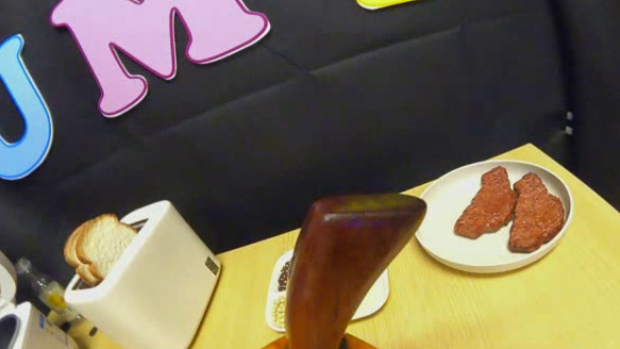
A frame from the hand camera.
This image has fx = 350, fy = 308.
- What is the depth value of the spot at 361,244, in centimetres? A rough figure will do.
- 9 centimetres
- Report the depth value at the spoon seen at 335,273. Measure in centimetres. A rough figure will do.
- 9 centimetres
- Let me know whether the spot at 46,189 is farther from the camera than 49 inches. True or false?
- false
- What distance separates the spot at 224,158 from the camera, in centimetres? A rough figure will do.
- 61 centimetres
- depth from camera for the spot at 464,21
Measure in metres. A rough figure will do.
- 0.52 metres
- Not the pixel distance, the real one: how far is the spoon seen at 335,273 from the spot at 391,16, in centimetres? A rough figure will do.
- 56 centimetres
